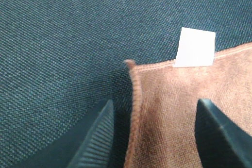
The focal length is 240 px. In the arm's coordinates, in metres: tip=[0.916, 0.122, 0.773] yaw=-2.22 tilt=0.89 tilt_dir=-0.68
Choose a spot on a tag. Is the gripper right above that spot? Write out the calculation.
Tag: at (195, 47)
Where the gripper would land: (151, 132)
Gap right in the image: about 0.034 m
Gap up in the image: about 0.063 m
Image right, in the arm's axes = (cos(yaw), sin(yaw)) = (cos(-2.22), sin(-2.22)) = (-0.605, -0.797)
Image up, in the arm's axes = (-sin(yaw), cos(yaw)) = (0.797, -0.605)
Move = gap right * image right + gap up * image up = 0.034 * (-0.605, -0.797) + 0.063 * (0.797, -0.605) = (0.030, -0.065) m
New position = tip + move = (0.916, 0.122) + (0.030, -0.065) = (0.946, 0.057) m
Distance to move = sqrt(0.030^2 + (-0.065)^2) = 0.072 m
Lined up (within 0.02 m)? 0.072 >= 0.02, so no
